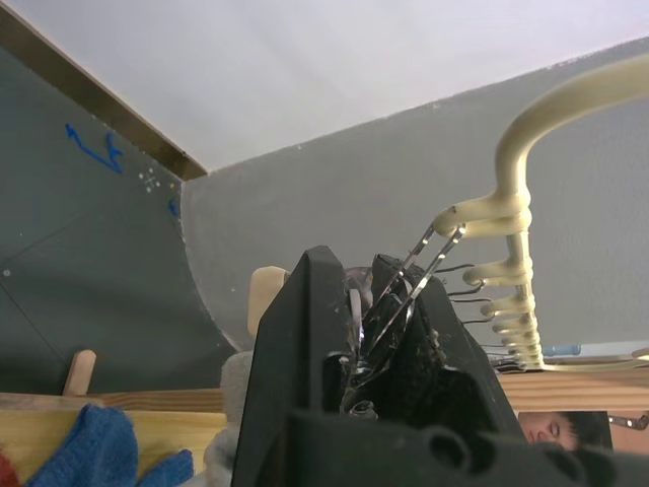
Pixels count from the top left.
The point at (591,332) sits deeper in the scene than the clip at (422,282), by 606 millimeters.
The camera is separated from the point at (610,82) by 65 millimeters.
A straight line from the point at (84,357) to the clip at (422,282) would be 919 millimeters long.
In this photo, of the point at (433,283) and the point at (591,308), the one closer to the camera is the point at (433,283).
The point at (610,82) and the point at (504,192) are 26 millimeters apart.
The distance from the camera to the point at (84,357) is 807 millimeters.
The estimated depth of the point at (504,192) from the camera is 83 millimeters.
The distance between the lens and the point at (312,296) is 69 millimeters.
